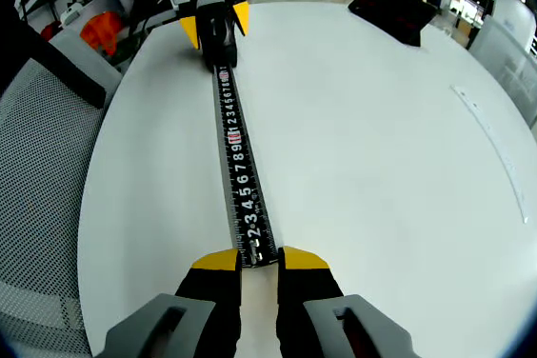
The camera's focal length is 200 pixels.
**Question:** Test: the black tape measure located at <248, 216> width greater than 4 centimetres? Yes or no?
**Answer:** no

**Question:** At what distance from the camera does the black tape measure located at <248, 216> appear? I need it in centimetres.
**Answer:** about 13.1 centimetres

